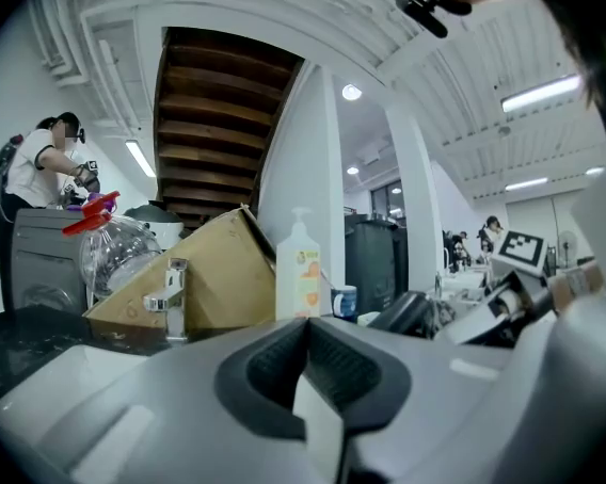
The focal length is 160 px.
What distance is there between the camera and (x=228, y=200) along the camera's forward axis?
213.8 centimetres

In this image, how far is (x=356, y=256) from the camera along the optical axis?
102.3 cm

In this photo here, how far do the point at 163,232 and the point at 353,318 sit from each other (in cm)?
139.1

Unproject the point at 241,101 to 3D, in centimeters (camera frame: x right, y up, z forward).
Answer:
(-62.9, 143.5, 126.5)

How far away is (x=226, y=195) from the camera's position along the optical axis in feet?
6.955

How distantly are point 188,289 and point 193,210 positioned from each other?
230.1cm

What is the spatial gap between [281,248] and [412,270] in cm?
129.7

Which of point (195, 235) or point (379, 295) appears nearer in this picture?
point (195, 235)

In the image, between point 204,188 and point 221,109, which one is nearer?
point 221,109

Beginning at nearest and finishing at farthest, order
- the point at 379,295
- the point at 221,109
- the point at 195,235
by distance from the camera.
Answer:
the point at 195,235, the point at 379,295, the point at 221,109

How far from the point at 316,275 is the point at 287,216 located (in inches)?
40.34

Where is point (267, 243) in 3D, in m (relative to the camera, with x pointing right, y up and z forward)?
(-0.089, -0.004, 0.395)

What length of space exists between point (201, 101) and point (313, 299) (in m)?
1.978

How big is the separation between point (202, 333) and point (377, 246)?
3.599ft

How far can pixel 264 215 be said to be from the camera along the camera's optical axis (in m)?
2.069

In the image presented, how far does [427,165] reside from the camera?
115.9cm

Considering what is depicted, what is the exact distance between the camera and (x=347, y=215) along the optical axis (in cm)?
107.8

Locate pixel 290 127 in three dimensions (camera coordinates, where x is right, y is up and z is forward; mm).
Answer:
(-129, 1213, 1477)

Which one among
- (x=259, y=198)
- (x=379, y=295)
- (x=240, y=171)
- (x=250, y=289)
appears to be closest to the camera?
(x=250, y=289)

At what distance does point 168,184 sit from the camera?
5.593 ft

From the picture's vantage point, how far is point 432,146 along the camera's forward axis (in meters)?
1.830

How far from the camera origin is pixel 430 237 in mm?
1079

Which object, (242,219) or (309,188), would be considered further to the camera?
(309,188)
